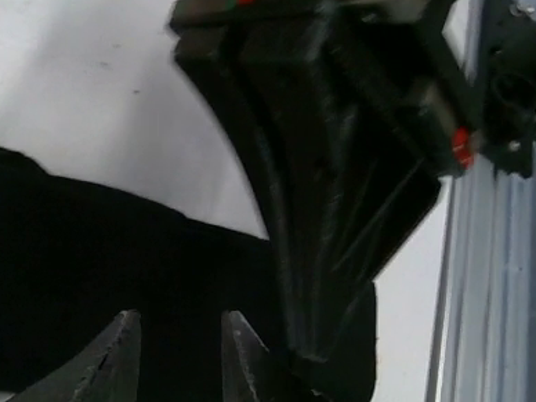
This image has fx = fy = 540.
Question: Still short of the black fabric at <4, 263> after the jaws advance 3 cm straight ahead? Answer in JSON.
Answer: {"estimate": true}

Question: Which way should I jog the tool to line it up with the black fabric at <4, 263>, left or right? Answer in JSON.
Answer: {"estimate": "left"}

